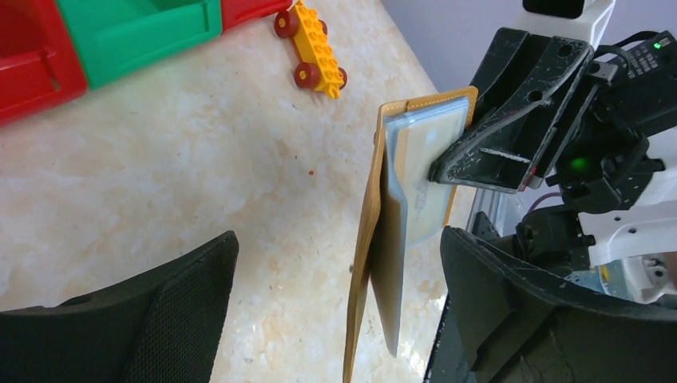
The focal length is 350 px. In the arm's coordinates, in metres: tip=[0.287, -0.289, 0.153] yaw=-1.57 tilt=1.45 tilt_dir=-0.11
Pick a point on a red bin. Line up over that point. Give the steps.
Red bin: pixel (43, 81)
Spot straight below the gripper: (344, 236)
Offset right in the picture ≈ -0.127 m
Offset up in the picture ≈ 0.079 m
Picture right, in the arm's axes = (cos(yaw), sin(yaw)) = (cos(-1.57), sin(-1.57)) = (0.001, -1.000)
Picture up, in the arm's axes = (-sin(yaw), cos(yaw)) = (1.000, 0.001)
Move = offset right × picture right + offset up × picture up = -0.127 × (0.001, -1.000) + 0.079 × (1.000, 0.001) = (0.079, 0.127) m
New position = tip + move = (0.287, -0.289) + (0.079, 0.127) = (0.366, -0.162) m
Distance to move = √(0.079² + 0.127²) = 0.150 m
Lined up before the move (within 0.02 m)? 0.150 ≥ 0.02, so no
